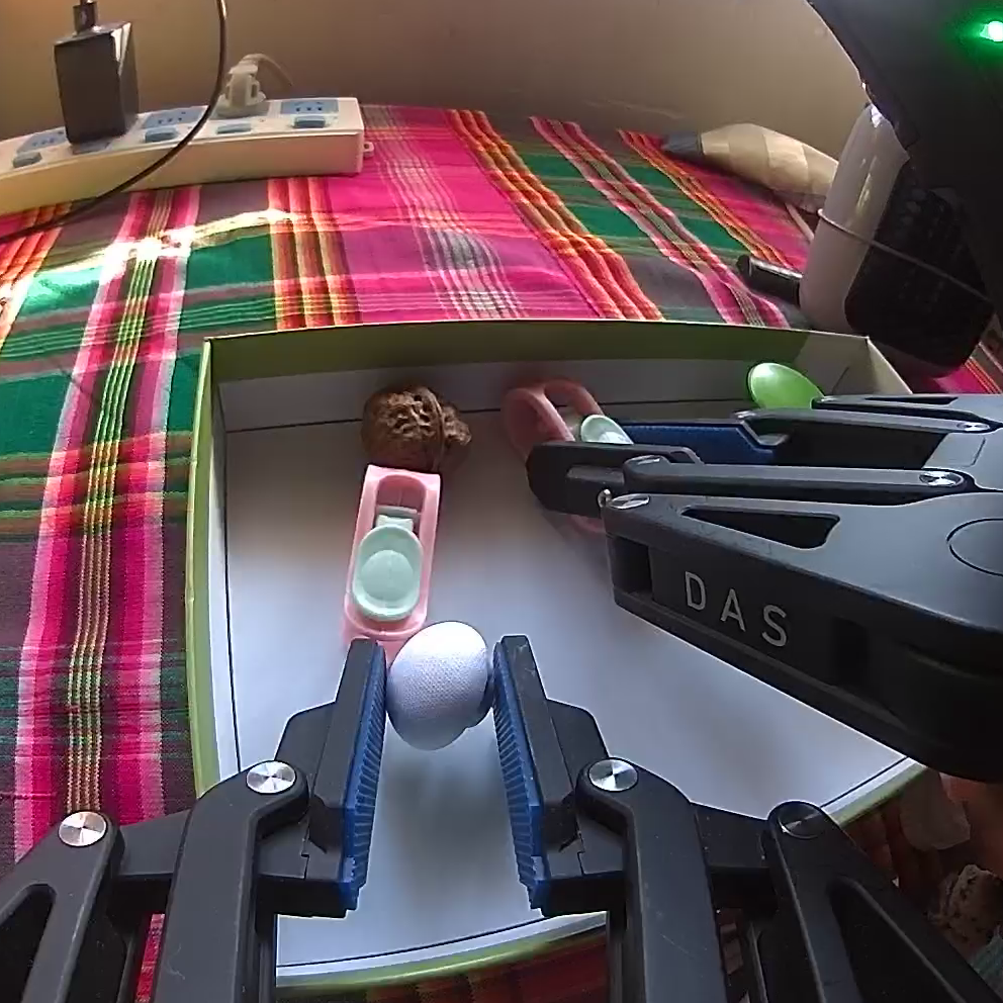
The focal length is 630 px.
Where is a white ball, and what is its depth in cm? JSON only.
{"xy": [438, 697], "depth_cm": 11.0}
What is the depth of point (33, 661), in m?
0.126
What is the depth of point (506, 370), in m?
0.179
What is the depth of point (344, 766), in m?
0.082
